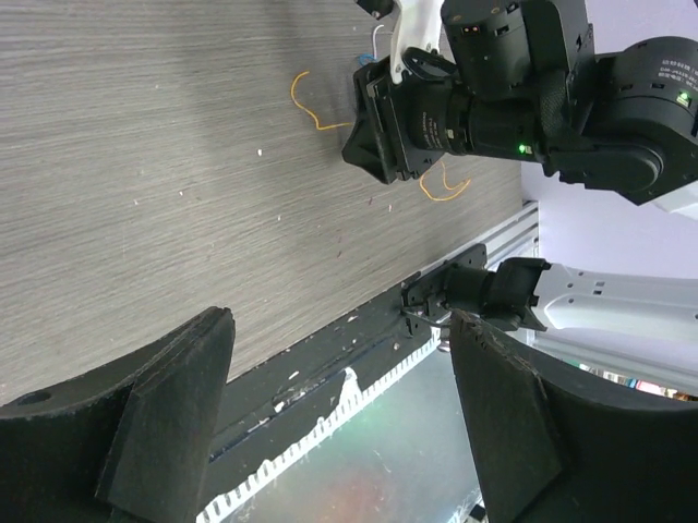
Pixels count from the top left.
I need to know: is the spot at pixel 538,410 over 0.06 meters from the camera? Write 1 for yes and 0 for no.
1
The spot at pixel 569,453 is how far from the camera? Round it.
0.07 meters
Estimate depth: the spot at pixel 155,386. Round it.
0.09 meters
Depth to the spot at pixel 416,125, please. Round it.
0.34 meters
